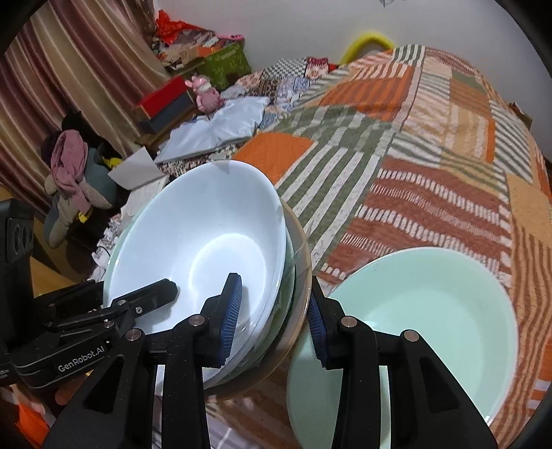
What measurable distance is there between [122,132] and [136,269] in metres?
1.518

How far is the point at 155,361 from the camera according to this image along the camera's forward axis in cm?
6.0

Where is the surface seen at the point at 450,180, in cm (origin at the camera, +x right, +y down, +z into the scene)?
(21.7, -5.9, 18.2)

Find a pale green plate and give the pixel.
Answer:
(414,325)

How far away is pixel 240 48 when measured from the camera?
1201mm

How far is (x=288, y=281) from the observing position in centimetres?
10.3

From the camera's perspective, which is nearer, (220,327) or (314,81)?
(220,327)

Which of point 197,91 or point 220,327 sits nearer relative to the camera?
point 220,327

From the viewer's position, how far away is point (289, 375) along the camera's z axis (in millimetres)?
115

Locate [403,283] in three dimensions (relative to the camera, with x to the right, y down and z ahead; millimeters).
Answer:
(101, 41, 135)

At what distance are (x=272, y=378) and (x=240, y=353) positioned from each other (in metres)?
0.086

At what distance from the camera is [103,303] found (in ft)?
0.411

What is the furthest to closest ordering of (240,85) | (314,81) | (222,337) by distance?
(240,85) > (314,81) > (222,337)

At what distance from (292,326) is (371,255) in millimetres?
110

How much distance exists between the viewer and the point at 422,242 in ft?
0.513

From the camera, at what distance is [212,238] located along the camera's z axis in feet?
0.540

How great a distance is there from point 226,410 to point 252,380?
0.087 m

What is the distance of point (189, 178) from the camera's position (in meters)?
0.152
